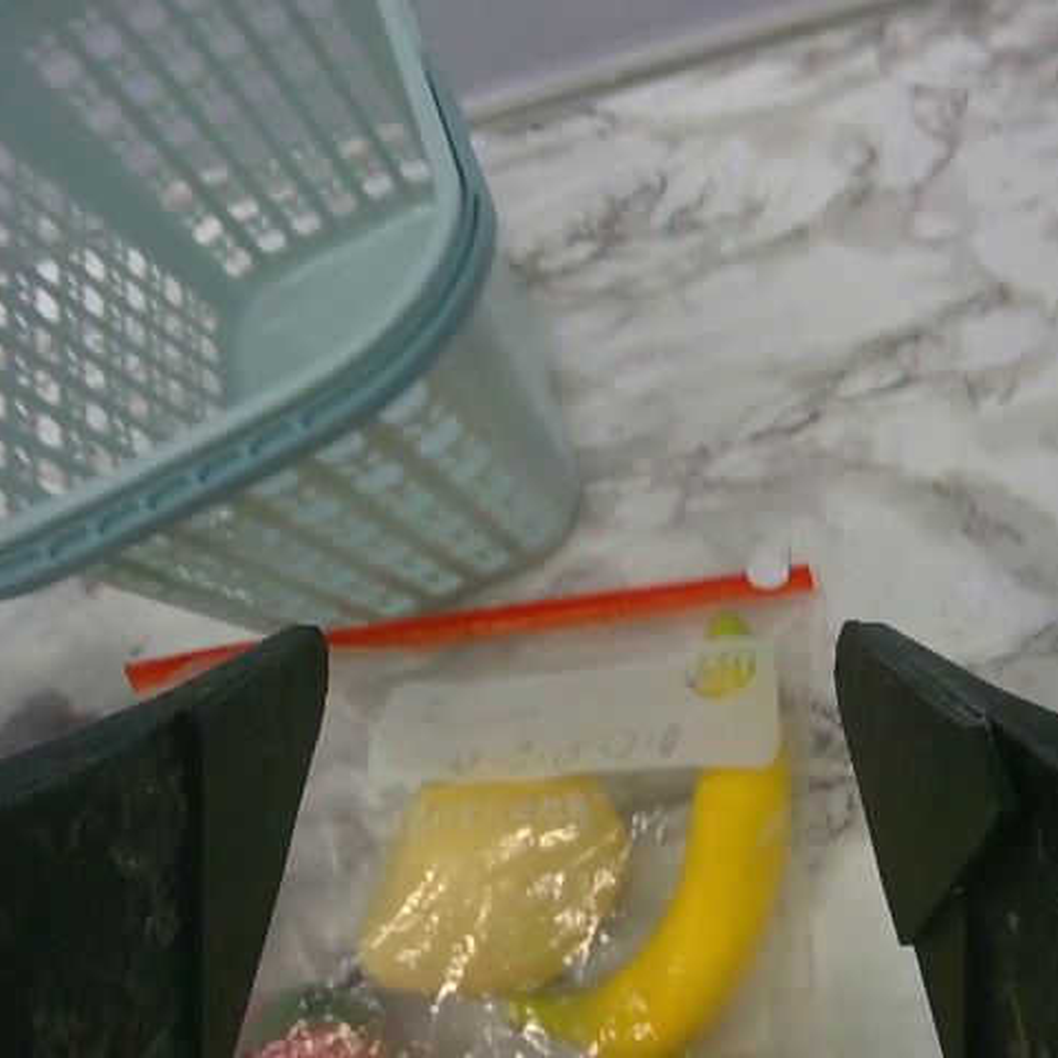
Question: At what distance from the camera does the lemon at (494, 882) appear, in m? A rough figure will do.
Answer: 0.26

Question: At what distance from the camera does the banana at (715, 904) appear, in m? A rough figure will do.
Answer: 0.26

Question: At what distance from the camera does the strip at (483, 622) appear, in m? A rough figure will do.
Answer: 0.34

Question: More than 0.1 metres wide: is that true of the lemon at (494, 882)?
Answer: no

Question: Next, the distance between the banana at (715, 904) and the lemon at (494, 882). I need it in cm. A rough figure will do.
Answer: 7

